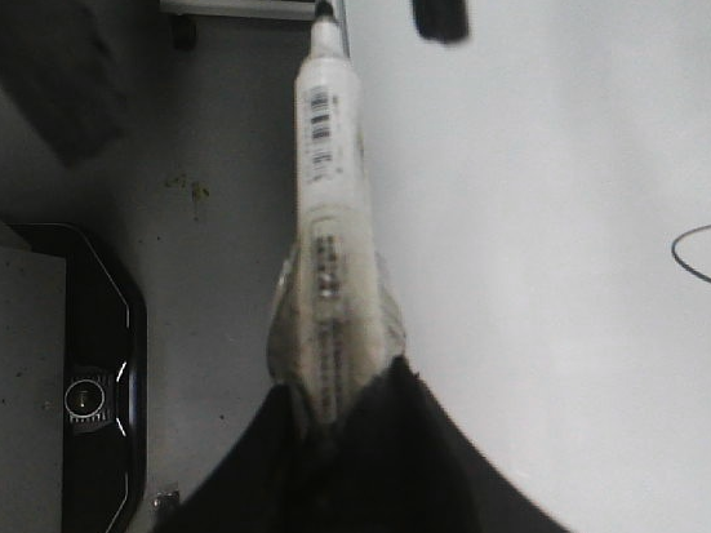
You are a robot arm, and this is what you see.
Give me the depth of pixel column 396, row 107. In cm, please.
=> 44.1cm.
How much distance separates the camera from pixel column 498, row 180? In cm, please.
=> 38.9cm.
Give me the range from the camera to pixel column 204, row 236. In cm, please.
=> 111.4cm.
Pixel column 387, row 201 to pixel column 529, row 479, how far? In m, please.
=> 0.198m.
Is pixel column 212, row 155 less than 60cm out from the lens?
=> Nope.
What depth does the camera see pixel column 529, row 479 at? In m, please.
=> 0.356m.
